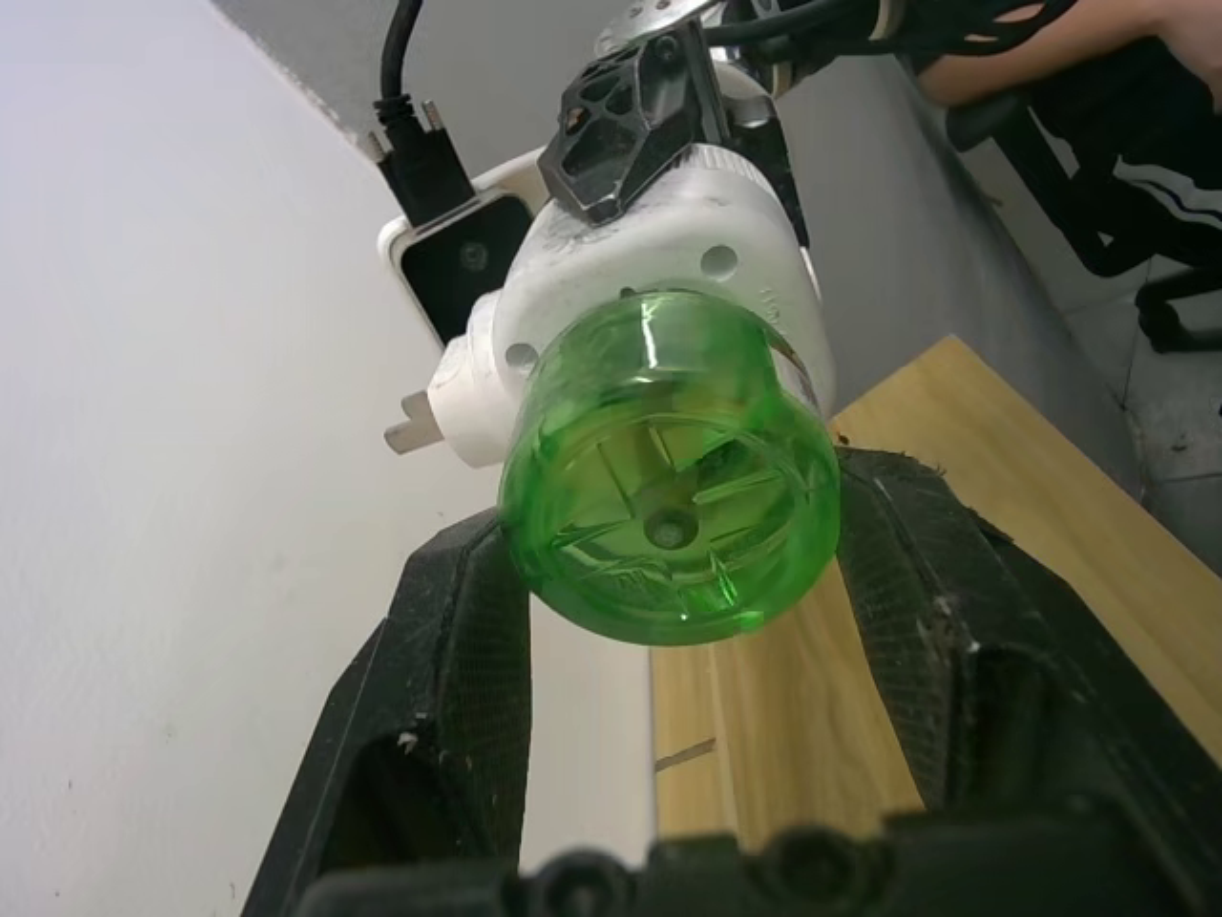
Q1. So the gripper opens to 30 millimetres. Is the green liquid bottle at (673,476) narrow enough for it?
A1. no

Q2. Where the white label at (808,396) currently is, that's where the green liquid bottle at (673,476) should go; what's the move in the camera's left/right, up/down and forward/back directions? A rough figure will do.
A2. right: 18 millimetres, up: 10 millimetres, forward: 4 millimetres

